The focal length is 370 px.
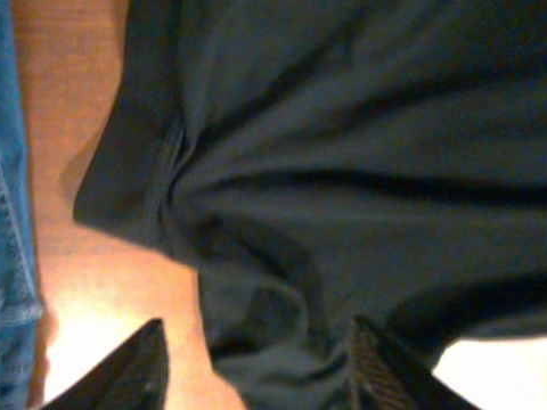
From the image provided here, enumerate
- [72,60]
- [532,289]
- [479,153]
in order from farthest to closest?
[532,289] > [479,153] > [72,60]

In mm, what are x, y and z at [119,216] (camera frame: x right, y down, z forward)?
(-121, 9, 286)

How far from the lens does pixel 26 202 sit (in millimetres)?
277

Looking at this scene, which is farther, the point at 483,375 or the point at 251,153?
the point at 483,375

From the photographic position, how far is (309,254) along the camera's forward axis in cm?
30.3

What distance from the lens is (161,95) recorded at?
0.27 meters

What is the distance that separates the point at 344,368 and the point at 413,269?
0.10 meters

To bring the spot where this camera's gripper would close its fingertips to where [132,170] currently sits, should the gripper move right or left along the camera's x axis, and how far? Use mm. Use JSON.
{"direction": "left", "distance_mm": 104}

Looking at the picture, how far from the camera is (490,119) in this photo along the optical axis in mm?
292

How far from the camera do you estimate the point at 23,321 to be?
0.932 feet

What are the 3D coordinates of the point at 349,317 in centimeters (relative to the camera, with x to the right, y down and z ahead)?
(6.4, 9.5, 31.6)

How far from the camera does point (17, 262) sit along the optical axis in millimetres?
280

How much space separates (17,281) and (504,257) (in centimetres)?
39.6

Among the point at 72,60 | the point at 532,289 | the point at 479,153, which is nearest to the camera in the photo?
the point at 72,60

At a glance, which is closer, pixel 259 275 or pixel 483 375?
pixel 259 275

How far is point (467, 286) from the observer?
0.32 m

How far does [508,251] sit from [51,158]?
0.38 metres

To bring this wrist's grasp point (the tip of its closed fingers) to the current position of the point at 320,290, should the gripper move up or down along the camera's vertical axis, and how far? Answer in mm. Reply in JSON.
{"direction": "down", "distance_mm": 38}

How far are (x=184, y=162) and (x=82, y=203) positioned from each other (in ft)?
0.28

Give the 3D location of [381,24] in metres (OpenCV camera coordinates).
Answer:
(0.079, -0.133, 0.274)

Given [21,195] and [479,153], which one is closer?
[21,195]

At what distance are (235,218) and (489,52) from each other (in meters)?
0.23

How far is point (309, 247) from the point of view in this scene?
0.991 ft

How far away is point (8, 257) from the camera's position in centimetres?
27.7

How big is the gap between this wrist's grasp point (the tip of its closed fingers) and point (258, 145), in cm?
20.5

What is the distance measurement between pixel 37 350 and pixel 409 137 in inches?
13.85

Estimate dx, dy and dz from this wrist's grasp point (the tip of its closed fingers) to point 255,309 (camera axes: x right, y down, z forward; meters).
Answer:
(-0.011, 0.053, 0.213)
